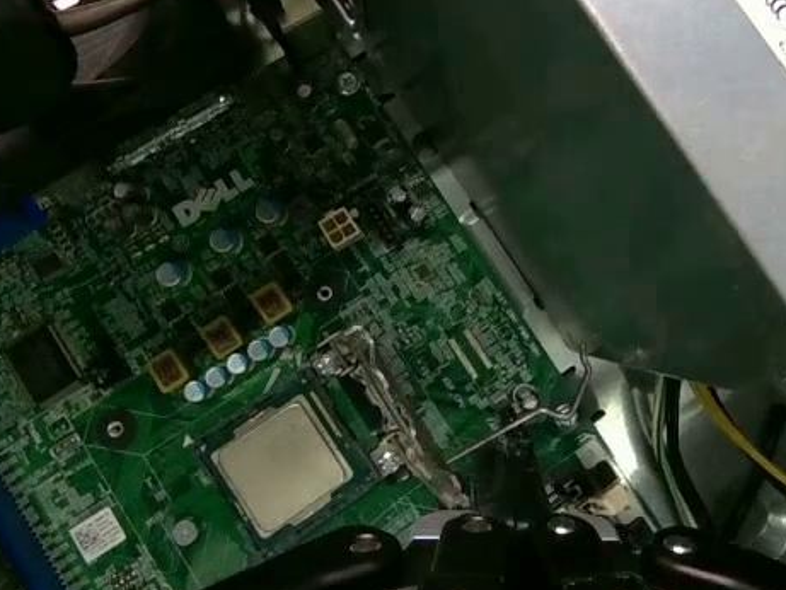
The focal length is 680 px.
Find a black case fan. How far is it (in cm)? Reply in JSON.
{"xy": [34, 87], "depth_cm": 13.0}
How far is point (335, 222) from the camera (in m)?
0.211
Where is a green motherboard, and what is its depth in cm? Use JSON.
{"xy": [149, 364], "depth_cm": 20.2}
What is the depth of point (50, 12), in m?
0.125
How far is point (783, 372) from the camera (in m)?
0.098
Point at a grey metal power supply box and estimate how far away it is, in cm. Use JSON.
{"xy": [691, 28], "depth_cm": 9.0}
